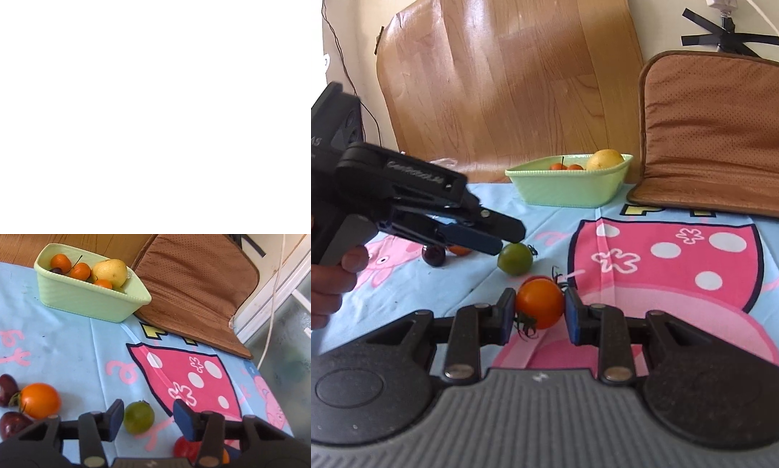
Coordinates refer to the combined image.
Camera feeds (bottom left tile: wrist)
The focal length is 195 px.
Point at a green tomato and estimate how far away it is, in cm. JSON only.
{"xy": [139, 417], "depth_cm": 15.8}
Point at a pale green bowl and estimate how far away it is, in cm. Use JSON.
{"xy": [92, 301], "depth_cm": 23.0}
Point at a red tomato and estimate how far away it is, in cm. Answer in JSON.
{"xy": [184, 448], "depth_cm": 16.3}
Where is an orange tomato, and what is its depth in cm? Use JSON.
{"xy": [40, 401], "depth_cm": 12.2}
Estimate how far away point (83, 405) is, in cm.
16.4
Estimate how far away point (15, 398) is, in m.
0.12
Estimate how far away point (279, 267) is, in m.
0.32
